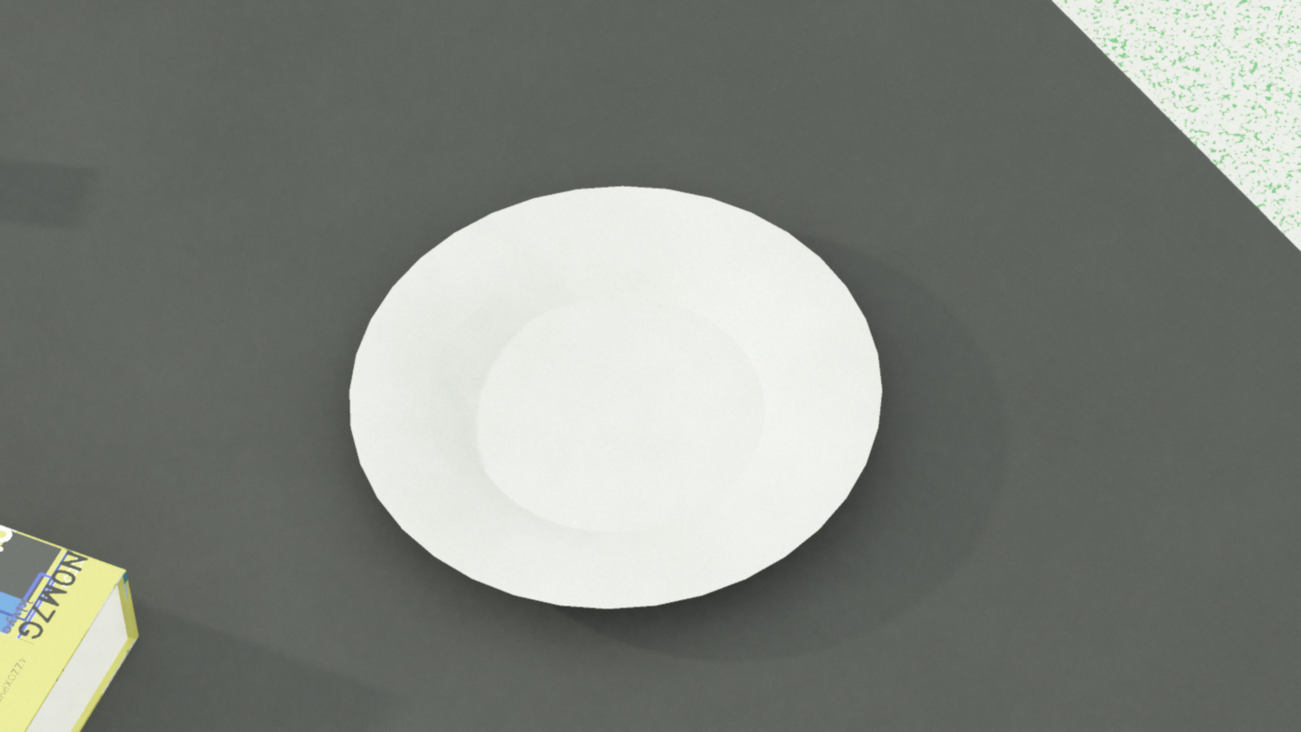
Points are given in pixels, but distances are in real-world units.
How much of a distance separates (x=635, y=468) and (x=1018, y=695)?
130 millimetres

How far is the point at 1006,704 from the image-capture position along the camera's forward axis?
140.8 centimetres

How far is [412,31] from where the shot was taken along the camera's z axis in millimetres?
1566

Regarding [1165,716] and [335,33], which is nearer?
[1165,716]

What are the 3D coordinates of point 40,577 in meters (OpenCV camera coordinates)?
(-0.166, 0.058, 1.404)

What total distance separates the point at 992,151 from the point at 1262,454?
0.135 m

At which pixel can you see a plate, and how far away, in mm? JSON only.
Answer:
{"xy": [615, 397], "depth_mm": 1472}

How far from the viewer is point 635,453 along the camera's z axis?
57.45 inches

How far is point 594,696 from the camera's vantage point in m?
1.414

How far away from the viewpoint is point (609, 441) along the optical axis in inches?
57.57

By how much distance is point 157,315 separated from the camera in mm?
1501

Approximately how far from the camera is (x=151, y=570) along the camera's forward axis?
144.4 cm

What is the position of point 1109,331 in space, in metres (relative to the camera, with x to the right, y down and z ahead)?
(0.132, -0.010, 1.486)

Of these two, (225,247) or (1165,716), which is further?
(225,247)

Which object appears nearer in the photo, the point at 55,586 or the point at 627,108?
the point at 55,586

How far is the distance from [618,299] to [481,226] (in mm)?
46

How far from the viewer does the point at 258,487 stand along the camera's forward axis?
4.794ft

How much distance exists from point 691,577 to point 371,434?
0.104 m
